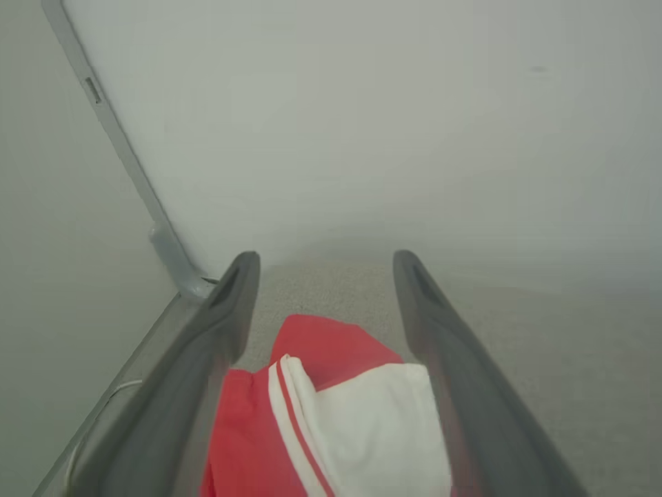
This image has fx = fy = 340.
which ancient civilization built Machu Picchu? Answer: The Inca
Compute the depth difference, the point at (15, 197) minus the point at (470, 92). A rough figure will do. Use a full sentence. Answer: Compared with the point at (470, 92), the point at (15, 197) is farther from the lens by 68mm.
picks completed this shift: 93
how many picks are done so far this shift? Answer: 93 picks
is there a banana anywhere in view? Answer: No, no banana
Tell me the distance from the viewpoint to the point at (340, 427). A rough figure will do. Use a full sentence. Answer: The range from the camera to the point at (340, 427) is 211mm.
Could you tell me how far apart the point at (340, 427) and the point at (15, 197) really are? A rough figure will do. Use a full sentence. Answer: Taking depth into account, the point at (340, 427) and the point at (15, 197) are 521mm apart.
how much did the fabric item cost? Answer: Can't tell its price from a photo.
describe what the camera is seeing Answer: Two dark, blurry gripper fingers are over a piece of red and white fabric on a grey surface, with pale walls behind it.
